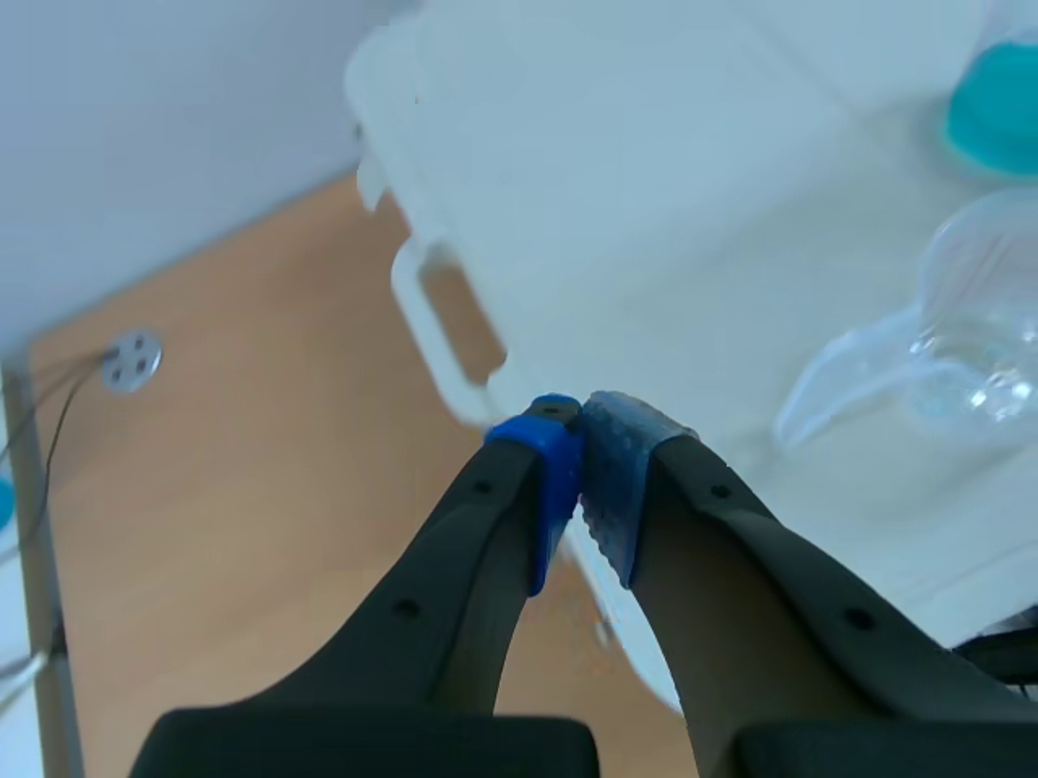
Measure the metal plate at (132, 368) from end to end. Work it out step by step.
True size: about 7.4 cm
Opposite edges: (120, 392), (145, 330)
Size in pixels = sqrt((145 - 120)^2 + (392 - 330)^2) = 67 px
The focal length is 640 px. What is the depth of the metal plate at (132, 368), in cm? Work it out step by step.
Distance from the camera = focal length * true size / size in pixels = 640 * 7.4 / 67 = 70.7 cm
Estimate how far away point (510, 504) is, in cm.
9.4
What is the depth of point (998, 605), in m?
0.279
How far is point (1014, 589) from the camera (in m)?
0.280
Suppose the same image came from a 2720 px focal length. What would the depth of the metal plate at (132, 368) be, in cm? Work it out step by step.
Distance from the camera = focal length * true size / size in pixels = 2720 * 7.4 / 67 = 300.4 cm
